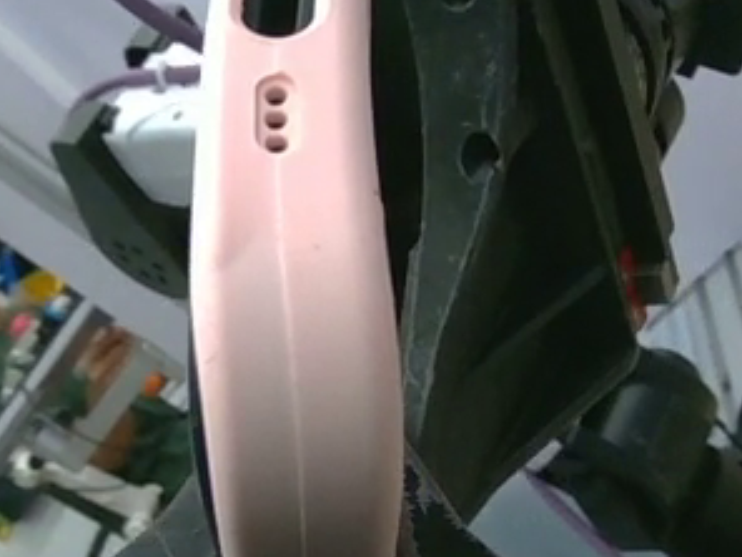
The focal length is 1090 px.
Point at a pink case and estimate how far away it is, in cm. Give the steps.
Location: (287, 229)
Opposite edges: (192, 240), (382, 230)
Span in the image = √((382 - 192)² + (240 - 230)²) = 190 px
Physical span ≈ 1.3 cm
Distance = focal length · physical span / span in the image = 1090 · 1.3 / 190 = 7.5 cm
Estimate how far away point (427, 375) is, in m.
0.203
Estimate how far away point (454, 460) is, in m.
0.210
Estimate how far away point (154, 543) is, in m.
0.101
